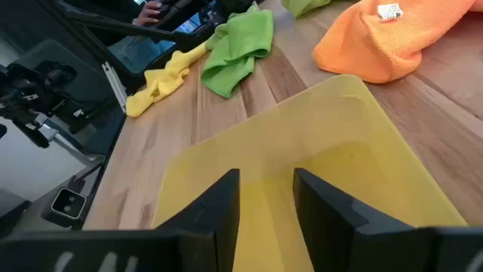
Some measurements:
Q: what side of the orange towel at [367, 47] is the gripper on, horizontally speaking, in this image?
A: left
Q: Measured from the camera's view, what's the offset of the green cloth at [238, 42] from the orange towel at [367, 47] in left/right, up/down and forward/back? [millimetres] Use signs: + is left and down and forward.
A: 142, -76, 185
